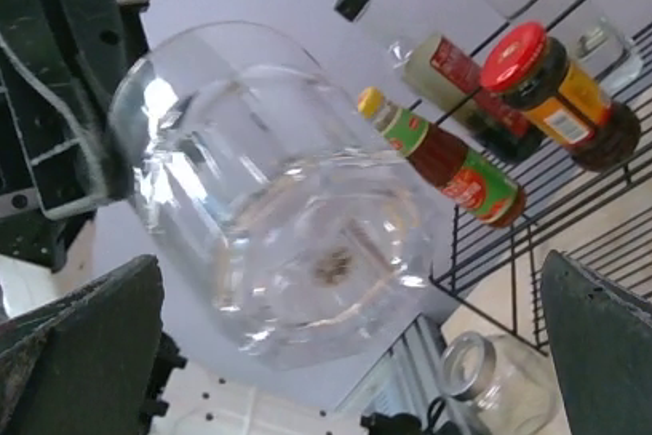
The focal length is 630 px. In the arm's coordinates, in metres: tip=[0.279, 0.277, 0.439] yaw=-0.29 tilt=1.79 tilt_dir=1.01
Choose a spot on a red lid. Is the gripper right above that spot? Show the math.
Red lid: at (510, 59)
Where the gripper would land: below the picture
Error right in the picture ≈ 0.023 m
Error up in the picture ≈ 0.356 m
Picture right, in the arm's axes = (cos(yaw), sin(yaw)) = (cos(-0.29), sin(-0.29)) = (0.958, -0.286)
Picture up, in the arm's axes = (-sin(yaw), cos(yaw)) = (0.286, 0.958)
Move = error right × picture right + error up × picture up = 0.023 × (0.958, -0.286) + 0.356 × (0.286, 0.958) = (0.124, 0.334) m
Target = tip + move = (0.279, 0.277) + (0.124, 0.334) = (0.403, 0.611) m
Distance to move = √(0.124² + 0.334²) = 0.356 m
Lined up (within 0.02 m)? 0.356 ≥ 0.02, so no
